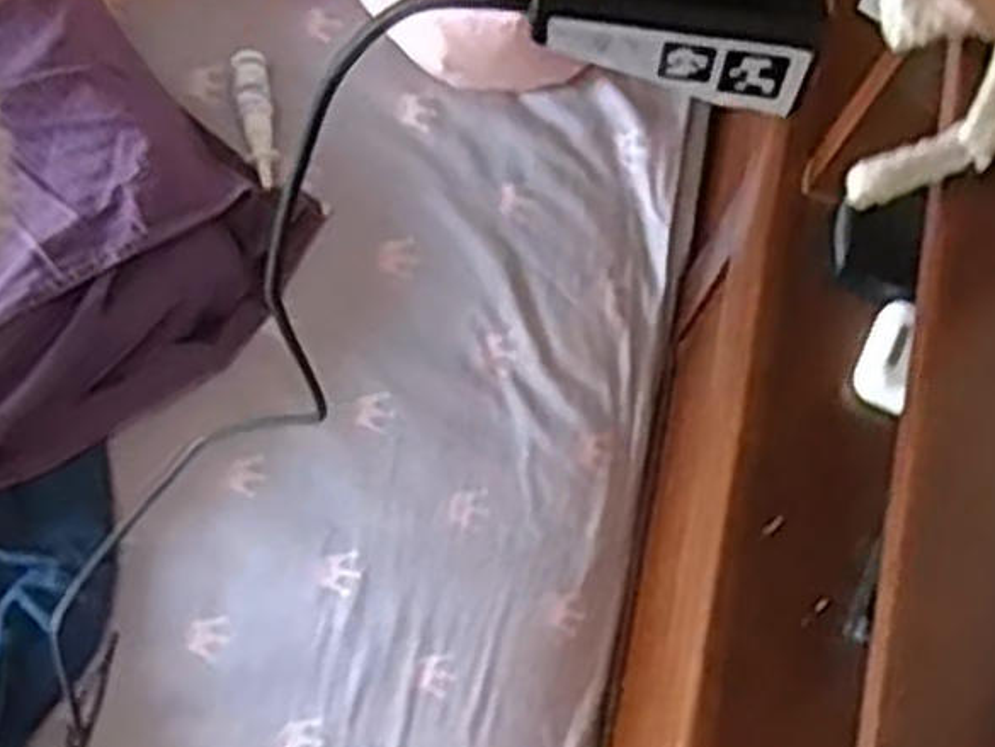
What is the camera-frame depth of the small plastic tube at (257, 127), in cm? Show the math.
Edge pixels: (245, 48), (264, 188)
Actual size across the view ≈ 10.5 cm
Size in pixels = √((264 - 245)² + (188 - 48)²) = 141 px
Focal length ≈ 1310 px
Depth = focal length × actual size / size in pixels = 1310 × 10.5 / 141 = 97.6 cm
